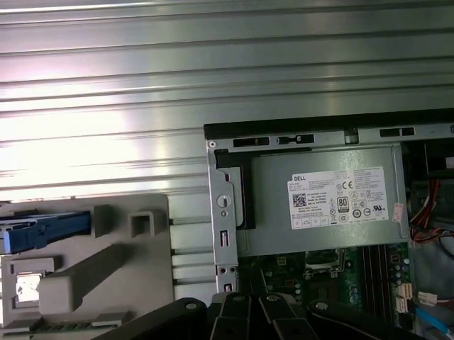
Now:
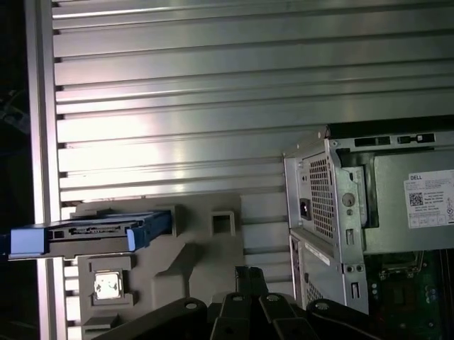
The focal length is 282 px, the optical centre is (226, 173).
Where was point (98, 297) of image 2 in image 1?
[20, 300]
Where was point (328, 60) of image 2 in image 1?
[258, 60]
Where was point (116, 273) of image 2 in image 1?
[39, 275]
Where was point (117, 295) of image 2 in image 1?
[38, 297]
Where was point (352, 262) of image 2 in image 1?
[225, 263]
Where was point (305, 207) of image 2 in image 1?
hidden
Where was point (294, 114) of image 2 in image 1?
[223, 114]
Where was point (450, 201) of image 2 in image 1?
[333, 202]
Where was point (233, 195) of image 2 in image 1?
[159, 196]
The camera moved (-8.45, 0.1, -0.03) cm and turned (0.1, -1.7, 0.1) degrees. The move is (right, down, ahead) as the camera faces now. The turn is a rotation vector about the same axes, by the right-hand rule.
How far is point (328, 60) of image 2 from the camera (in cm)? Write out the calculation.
In image 1: (258, 60)
Lens distortion: small
Corrected for the turn = (258, 60) rotated by (-0.1, 1.7, -0.1) degrees = (266, 60)
Disparity in x = 266 − 328 = -62 px
Pixels from centre = 266 − 226 = 40 px
Depth = (focal length × move right − pixels from centre × move ahead) / disparity = (282 × (-8.45) − 40 × (-0.03)) / (-62) = (-2382.9 − (-1.2)) / (-62) = -2381.7 / (-62) = 38.4 cm
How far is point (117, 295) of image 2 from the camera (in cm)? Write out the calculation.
In image 1: (38, 297)
Lens distortion: small
Corrected for the turn = (38, 297) rotated by (-0.1, 1.7, -0.1) degrees = (50, 296)
Disparity in x = 50 − 117 = -67 px
Pixels from centre = 50 − 226 = -176 px
Depth = (focal length × move right − pixels from centre × move ahead) / disparity = (282 × (-8.45) − (-176) × (-0.03)) / (-67) = (-2382.9 − 5.28) / (-67) = -2388.18 / (-67) = 35.6 cm
